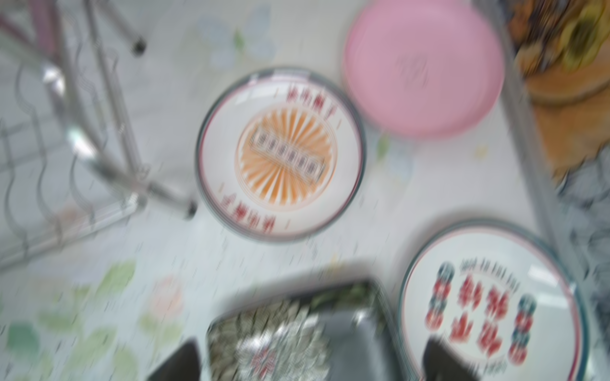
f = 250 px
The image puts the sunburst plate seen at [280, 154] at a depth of 0.320m.
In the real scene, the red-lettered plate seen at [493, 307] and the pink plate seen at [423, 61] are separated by 0.296m, point to point.
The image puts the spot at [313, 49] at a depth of 0.359m.
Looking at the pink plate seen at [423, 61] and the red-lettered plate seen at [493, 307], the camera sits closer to the red-lettered plate.
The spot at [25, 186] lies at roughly 0.324m from the camera.
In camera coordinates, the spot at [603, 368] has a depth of 0.276m.
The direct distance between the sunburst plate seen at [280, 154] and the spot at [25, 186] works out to 0.317m.
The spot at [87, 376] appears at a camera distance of 0.273m.
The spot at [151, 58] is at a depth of 0.362m.
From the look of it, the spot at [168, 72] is 0.357m from the camera.
